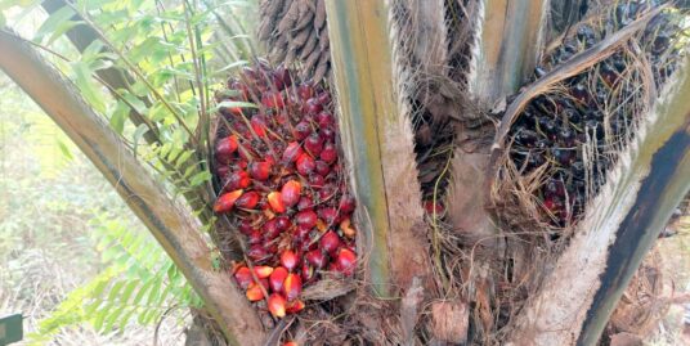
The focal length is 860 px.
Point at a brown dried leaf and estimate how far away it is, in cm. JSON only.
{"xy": [327, 290], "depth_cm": 135.9}
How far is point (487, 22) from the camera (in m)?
1.30
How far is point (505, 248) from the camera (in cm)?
135.4
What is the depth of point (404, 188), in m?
1.29
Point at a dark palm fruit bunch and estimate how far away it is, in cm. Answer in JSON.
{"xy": [283, 185], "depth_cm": 136.8}
